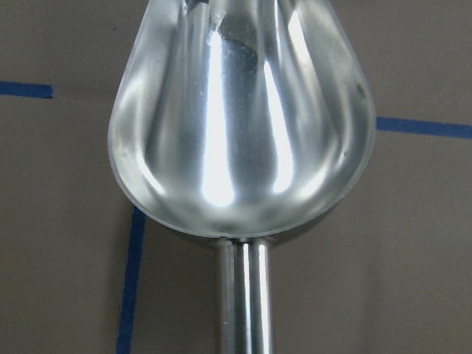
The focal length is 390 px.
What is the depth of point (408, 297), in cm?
27.1
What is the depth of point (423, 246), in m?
0.274
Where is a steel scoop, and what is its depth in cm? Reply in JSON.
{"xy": [242, 130], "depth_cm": 15.3}
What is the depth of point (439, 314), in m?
0.270
